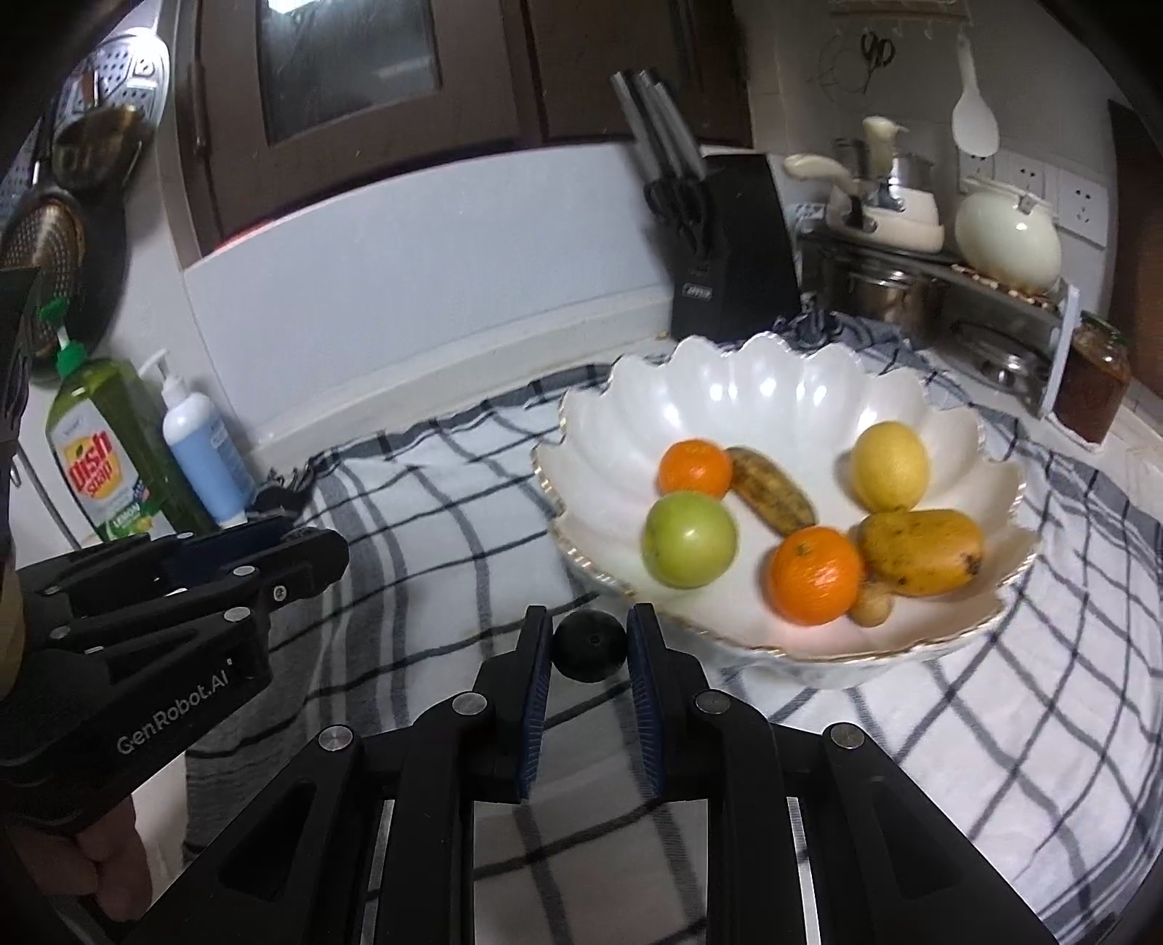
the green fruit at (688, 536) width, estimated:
47mm
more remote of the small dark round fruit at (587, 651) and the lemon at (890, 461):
the lemon
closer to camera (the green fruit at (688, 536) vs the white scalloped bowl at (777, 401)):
the green fruit
